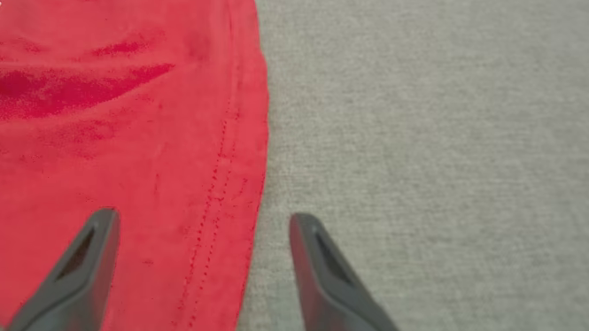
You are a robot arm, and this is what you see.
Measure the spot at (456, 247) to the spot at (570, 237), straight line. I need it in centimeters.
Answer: 3.8 cm
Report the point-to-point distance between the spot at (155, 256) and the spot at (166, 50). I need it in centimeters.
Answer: 10.2 cm
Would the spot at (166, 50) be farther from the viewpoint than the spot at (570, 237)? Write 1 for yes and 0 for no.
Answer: 1
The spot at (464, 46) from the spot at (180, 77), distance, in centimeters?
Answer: 13.8 cm
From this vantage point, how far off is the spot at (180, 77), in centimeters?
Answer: 17.8 cm
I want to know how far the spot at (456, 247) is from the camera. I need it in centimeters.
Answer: 14.8 cm
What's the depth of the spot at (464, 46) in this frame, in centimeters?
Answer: 22.9 cm
